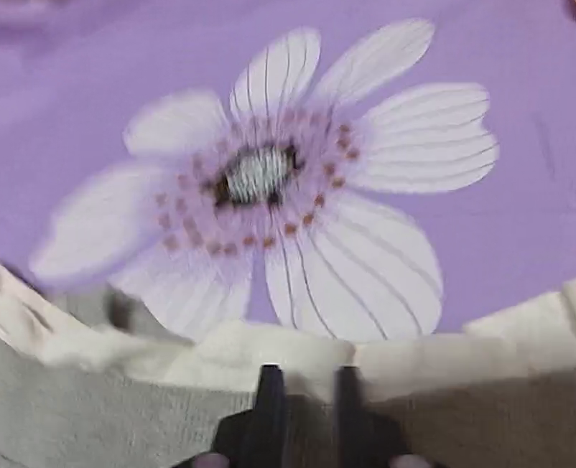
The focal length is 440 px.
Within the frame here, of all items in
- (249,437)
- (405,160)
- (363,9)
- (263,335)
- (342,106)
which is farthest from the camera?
(363,9)

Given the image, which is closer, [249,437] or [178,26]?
[249,437]

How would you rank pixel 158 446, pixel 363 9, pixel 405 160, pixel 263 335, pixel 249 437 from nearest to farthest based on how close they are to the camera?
pixel 249 437
pixel 158 446
pixel 263 335
pixel 405 160
pixel 363 9

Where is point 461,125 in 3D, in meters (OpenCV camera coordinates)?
(0.087, -0.056, 0.207)

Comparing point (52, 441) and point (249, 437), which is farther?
point (52, 441)

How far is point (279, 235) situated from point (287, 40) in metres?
0.160

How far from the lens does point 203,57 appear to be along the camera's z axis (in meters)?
0.302

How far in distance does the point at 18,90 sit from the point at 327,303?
39.3 centimetres

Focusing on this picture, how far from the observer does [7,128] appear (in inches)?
13.46

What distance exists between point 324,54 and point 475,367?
220mm

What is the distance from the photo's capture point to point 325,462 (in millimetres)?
108

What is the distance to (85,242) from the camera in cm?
22.8

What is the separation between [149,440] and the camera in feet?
0.383

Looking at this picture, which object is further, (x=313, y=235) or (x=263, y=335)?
(x=313, y=235)

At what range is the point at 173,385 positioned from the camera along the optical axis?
0.127 m

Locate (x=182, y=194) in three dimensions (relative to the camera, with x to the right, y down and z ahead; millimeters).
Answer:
(-56, -22, 231)

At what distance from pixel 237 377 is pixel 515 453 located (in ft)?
0.269

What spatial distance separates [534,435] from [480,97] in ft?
0.581

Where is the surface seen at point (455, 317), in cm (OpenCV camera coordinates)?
(6.1, 3.0, 14.9)

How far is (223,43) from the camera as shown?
302 mm

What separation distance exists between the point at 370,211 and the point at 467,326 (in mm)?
70

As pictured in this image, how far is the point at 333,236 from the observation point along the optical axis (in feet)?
0.625

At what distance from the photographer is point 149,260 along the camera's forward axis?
0.208 m
